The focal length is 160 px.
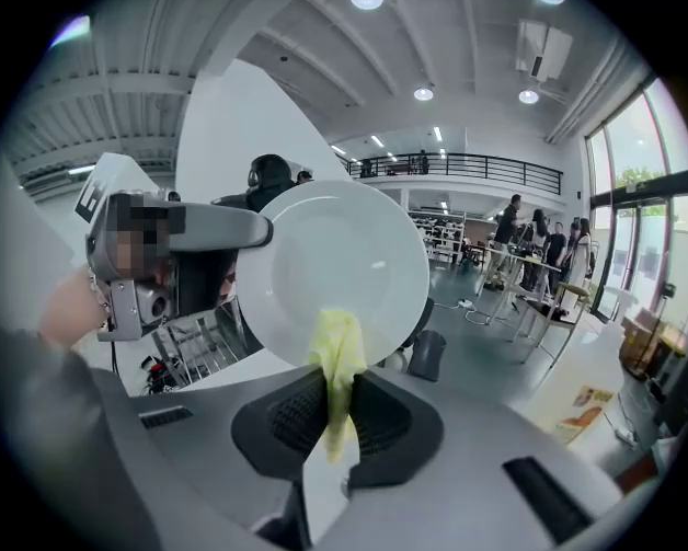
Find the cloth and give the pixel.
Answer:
(337,364)

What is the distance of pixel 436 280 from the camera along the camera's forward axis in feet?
9.271

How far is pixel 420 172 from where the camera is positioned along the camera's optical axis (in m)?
4.775

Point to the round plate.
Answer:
(354,259)

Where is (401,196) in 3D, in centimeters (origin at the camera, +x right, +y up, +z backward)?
(194.2, 268.8, -516.0)

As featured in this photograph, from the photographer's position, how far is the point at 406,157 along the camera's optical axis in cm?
496.3

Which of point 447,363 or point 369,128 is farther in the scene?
point 369,128

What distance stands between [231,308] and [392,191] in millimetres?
5959

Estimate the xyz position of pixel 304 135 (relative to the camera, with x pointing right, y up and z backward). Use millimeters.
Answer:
(-753, 2665, -2565)

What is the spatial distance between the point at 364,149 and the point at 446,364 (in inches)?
282.16

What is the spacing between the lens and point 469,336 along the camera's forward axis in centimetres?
124.5

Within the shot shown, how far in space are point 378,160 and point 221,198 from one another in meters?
6.220

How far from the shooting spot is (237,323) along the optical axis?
803 mm

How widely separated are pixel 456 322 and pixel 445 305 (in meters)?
0.422

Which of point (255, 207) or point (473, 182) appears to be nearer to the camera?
point (255, 207)

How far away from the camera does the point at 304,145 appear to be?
261.8 centimetres

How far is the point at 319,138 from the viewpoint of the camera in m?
2.904

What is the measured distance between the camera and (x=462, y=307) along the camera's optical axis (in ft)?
5.904

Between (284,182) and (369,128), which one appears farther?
(369,128)
